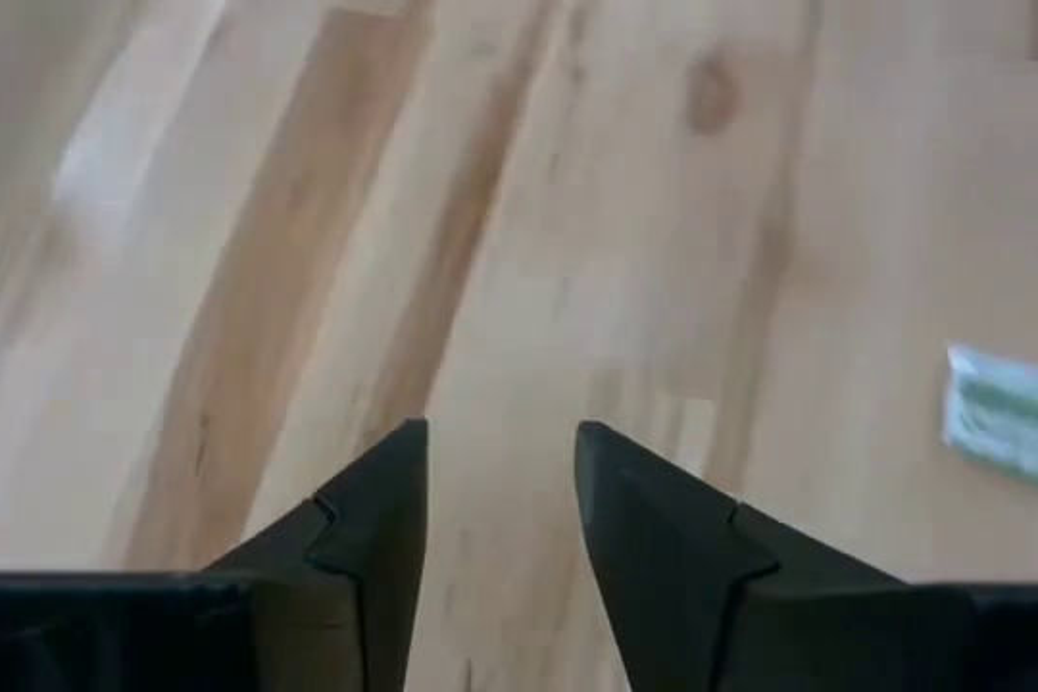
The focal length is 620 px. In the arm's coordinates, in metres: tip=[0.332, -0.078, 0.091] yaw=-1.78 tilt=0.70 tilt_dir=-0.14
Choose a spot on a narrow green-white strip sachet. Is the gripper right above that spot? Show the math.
Narrow green-white strip sachet: pixel (1002, 391)
Going straight down, the gripper lands at: (495, 510)
Offset right in the image ≈ 0.154 m
Offset up in the image ≈ 0.033 m
Image right, in the arm's axes = (cos(yaw), sin(yaw)) = (cos(-1.78), sin(-1.78)) = (-0.208, -0.978)
Image up, in the arm's axes = (-sin(yaw), cos(yaw)) = (0.978, -0.208)
Move = offset right × image right + offset up × image up = 0.154 × (-0.208, -0.978) + 0.033 × (0.978, -0.208) = (0.000, -0.157) m
Goal = tip + move = (0.332, -0.078) + (0.000, -0.157) = (0.332, -0.235) m
Length of the move = √(0.000² + (-0.157)²) = 0.157 m
Lined up (within 0.02 m)? 0.157 ≥ 0.02, so no
